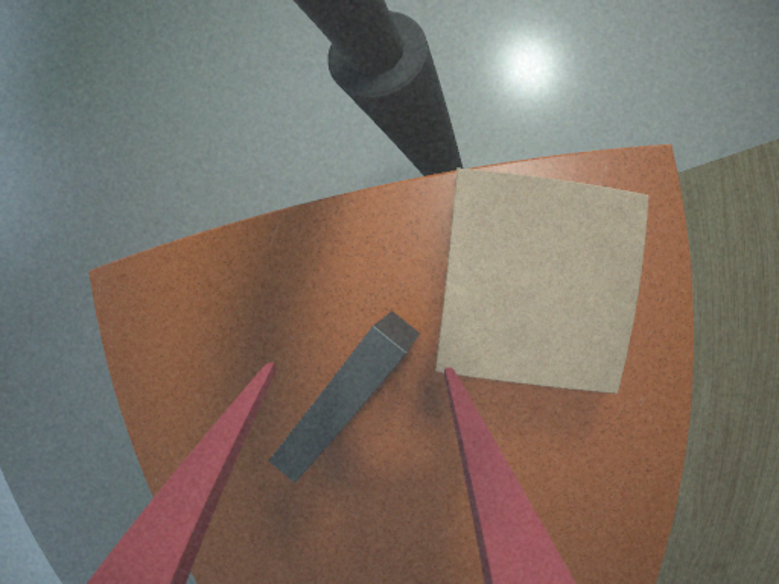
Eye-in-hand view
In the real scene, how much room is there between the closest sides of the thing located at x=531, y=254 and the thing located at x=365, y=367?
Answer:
1.9 cm.
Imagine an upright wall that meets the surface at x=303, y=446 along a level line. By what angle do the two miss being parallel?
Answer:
90°.
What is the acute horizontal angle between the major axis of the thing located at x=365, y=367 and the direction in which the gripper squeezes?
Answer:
54°.
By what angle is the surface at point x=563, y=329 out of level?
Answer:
0°.
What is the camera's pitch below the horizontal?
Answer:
75°.
